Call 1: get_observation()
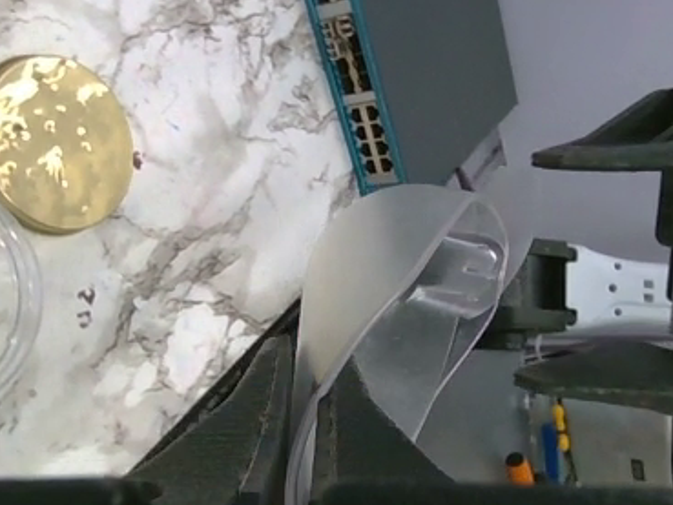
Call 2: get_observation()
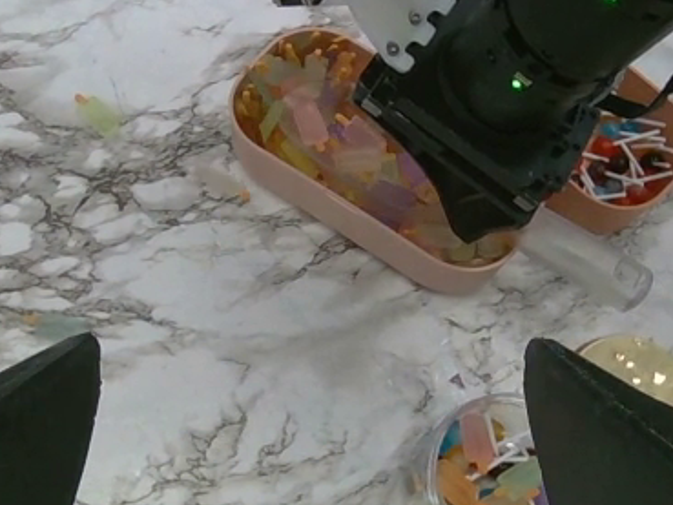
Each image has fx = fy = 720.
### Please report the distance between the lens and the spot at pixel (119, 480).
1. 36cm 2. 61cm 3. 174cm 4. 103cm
1. 36cm

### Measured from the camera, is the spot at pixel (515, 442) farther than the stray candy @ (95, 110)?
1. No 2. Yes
1. No

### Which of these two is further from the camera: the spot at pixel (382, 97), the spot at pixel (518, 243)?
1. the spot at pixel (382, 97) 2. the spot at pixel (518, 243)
2. the spot at pixel (518, 243)

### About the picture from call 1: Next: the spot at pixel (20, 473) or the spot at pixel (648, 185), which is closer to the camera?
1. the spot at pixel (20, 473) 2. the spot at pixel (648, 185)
1. the spot at pixel (20, 473)

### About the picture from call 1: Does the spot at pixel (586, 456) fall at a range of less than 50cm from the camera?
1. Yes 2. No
2. No

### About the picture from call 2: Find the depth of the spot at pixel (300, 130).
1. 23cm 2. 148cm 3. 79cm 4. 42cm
4. 42cm

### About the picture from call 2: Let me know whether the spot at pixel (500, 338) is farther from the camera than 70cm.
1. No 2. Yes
1. No

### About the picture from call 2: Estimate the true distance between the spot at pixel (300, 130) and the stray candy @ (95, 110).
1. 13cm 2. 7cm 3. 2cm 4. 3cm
1. 13cm

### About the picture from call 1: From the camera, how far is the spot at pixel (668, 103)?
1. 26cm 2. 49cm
1. 26cm

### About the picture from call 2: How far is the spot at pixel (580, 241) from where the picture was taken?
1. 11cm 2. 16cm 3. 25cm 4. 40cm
4. 40cm

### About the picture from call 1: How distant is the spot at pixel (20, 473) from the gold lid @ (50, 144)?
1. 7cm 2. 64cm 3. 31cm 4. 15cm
4. 15cm

